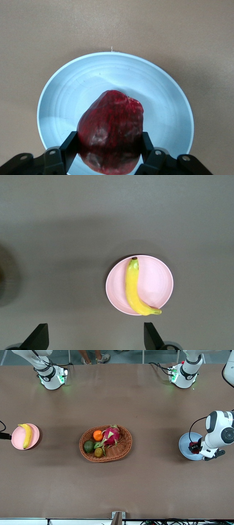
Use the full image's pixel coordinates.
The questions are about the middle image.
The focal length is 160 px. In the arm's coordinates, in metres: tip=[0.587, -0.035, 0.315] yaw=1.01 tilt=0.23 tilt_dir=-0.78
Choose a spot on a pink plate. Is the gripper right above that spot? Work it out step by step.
Pink plate: at (159, 281)
Spot straight below the gripper: (107, 250)
Gap right in the picture ≈ 0.156 m
Gap up in the picture ≈ -0.093 m
Picture right, in the arm's axes = (cos(yaw), sin(yaw)) = (cos(1.01), sin(1.01)) = (0.532, 0.847)
Picture up, in the arm's axes = (-sin(yaw), cos(yaw)) = (-0.847, 0.532)
Move = gap right · picture right + gap up · picture up = 0.156 · (0.532, 0.847) + (-0.093) · (-0.847, 0.532) = (0.162, 0.083) m
Target = tip + move = (0.587, -0.035) + (0.162, 0.083) = (0.749, 0.048) m
Length of the move = √(0.162² + 0.083²) = 0.182 m
Lined up (within 0.02 m)? 0.182 ≥ 0.02, so no
